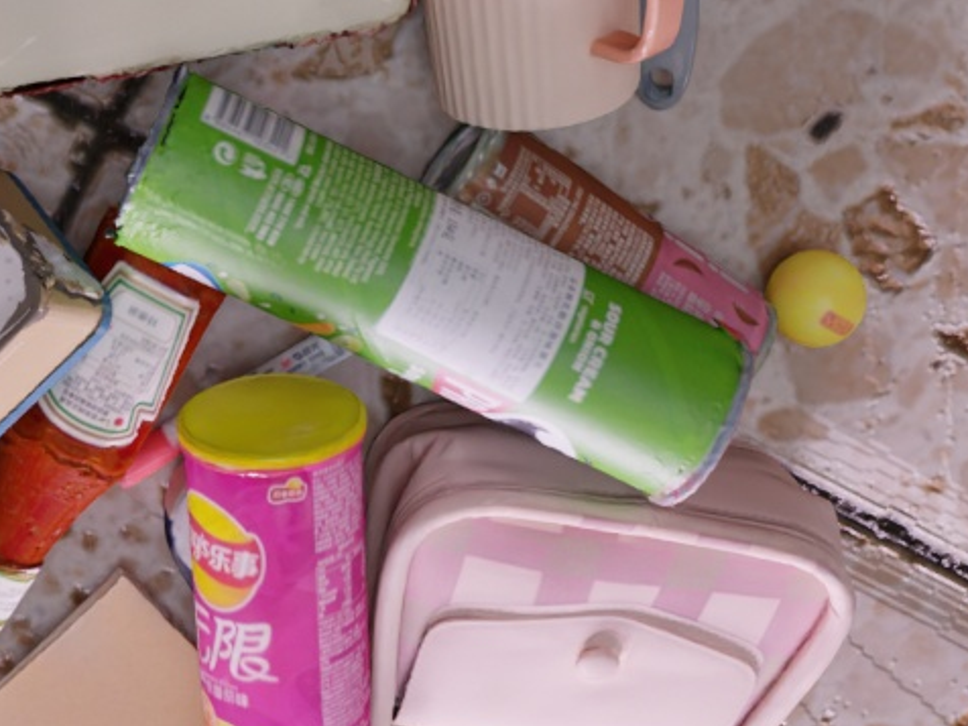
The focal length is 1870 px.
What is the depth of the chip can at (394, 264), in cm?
68.4
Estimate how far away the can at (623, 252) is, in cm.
74.5
